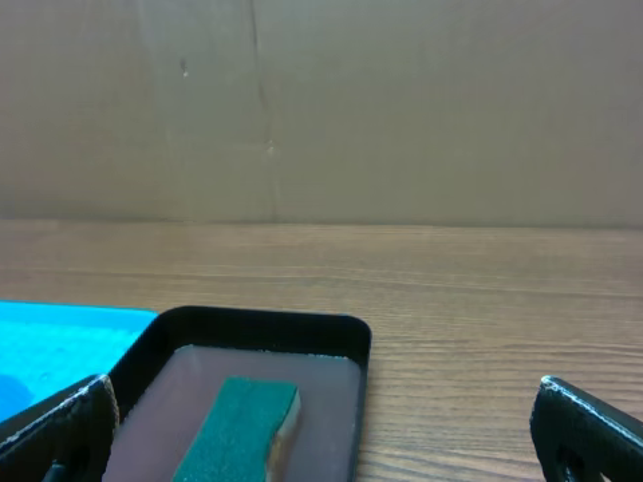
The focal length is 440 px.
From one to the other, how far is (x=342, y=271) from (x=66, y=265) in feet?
1.180

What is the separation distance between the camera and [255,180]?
632 millimetres

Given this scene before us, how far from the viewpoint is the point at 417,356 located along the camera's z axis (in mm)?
374

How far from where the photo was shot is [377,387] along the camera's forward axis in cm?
34.4

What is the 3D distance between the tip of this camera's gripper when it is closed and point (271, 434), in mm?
196

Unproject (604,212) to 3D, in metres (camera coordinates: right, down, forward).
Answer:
(0.380, -0.039, 0.578)

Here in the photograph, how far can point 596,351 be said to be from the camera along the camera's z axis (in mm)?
367

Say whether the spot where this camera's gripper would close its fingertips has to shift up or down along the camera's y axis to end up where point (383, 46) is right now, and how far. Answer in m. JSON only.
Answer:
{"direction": "up", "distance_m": 0.270}

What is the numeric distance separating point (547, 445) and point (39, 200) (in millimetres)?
826

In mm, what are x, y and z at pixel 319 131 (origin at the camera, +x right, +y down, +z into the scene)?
(-3, -147, 584)

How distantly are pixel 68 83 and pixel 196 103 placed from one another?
7.52 inches

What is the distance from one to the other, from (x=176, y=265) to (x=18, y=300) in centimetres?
17.6

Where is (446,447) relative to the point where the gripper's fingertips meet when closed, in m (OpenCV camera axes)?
(0.084, 0.104, 0.195)

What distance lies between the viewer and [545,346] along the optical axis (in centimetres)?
37.6

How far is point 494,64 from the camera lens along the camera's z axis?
0.513 meters

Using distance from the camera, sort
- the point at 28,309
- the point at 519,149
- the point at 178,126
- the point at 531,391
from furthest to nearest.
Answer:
the point at 178,126 → the point at 519,149 → the point at 28,309 → the point at 531,391

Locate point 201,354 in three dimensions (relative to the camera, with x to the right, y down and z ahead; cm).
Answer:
(-10.6, 10.0, 38.5)

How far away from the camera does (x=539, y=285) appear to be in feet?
1.517

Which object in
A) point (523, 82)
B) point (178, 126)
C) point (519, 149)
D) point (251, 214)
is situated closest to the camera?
point (523, 82)

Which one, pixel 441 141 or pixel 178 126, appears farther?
pixel 178 126

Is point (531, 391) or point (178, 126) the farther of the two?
point (178, 126)

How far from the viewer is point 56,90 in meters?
0.617

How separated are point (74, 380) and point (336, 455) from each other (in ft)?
0.767

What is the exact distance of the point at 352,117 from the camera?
568mm

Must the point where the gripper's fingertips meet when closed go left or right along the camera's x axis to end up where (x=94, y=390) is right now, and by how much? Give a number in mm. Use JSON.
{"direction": "left", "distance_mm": 46}

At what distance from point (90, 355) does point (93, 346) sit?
0.044 feet
